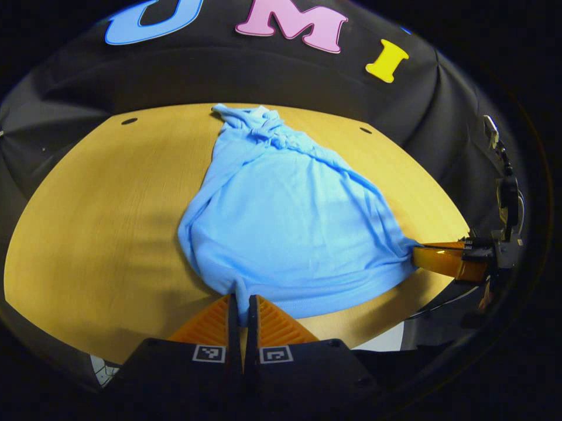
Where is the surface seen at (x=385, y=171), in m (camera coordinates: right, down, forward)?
(0.249, -0.103, 0.382)

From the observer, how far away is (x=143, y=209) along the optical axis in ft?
0.575

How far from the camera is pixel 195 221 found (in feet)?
0.565

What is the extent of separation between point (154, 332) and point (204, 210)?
14.8cm

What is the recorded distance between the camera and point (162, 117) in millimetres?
362

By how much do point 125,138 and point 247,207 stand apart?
1.131ft

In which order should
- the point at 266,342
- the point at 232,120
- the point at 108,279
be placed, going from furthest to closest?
the point at 232,120 > the point at 108,279 > the point at 266,342

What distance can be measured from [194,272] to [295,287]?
0.300 ft

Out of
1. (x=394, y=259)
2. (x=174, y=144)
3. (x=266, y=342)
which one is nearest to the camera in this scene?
(x=266, y=342)

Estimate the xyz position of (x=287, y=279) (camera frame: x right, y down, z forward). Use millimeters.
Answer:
(8, 70, 159)

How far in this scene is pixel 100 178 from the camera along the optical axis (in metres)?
0.187

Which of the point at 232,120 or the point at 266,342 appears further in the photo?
the point at 232,120

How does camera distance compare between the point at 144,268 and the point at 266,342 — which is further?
the point at 144,268

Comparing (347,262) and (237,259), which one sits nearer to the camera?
(237,259)

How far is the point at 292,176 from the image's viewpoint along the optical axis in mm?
256

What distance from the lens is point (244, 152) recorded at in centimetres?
25.9

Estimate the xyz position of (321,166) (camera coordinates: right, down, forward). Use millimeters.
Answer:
(66, -80, 290)

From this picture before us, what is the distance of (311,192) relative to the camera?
0.242m

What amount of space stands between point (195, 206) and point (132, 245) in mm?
85

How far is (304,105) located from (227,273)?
686 millimetres

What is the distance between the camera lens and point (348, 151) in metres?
0.396

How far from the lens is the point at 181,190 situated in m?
0.207

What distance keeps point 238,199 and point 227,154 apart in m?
0.092
